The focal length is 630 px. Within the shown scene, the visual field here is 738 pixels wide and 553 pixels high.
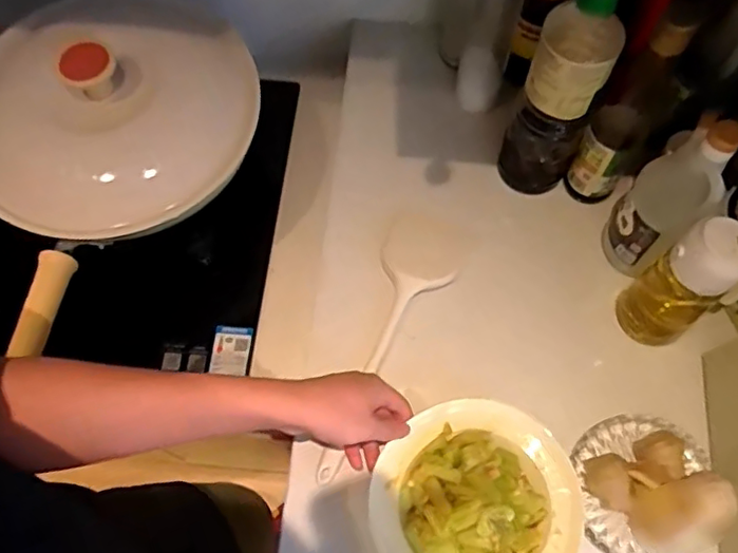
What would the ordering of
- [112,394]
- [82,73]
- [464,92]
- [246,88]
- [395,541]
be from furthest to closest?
[464,92]
[246,88]
[82,73]
[395,541]
[112,394]

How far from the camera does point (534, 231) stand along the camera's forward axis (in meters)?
0.80

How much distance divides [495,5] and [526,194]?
21.7cm

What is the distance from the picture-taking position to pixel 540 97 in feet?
2.07

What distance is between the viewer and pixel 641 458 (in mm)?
596

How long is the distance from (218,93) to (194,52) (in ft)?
0.20

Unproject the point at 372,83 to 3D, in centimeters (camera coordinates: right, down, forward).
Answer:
(0.6, -24.7, 83.5)

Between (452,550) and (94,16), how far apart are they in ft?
2.31

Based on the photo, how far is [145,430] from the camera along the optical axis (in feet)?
1.58

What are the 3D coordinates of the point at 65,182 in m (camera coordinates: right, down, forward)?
(-0.313, -0.096, 0.675)

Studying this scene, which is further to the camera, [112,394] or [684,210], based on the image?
[684,210]

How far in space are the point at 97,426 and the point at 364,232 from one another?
39.4 cm

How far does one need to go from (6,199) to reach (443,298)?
0.46m

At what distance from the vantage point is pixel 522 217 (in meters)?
0.79

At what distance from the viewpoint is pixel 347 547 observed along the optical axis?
0.59 meters

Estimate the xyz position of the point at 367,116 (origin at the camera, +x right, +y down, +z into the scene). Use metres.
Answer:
(0.000, -0.204, 0.828)

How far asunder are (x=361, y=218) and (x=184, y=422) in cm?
36.8

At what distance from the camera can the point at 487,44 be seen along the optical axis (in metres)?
0.74

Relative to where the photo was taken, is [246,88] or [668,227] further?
[246,88]

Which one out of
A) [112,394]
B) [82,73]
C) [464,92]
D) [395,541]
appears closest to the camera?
[112,394]

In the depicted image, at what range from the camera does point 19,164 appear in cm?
66.7

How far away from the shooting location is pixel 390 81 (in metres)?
0.82

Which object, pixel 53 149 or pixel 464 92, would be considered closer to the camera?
pixel 53 149
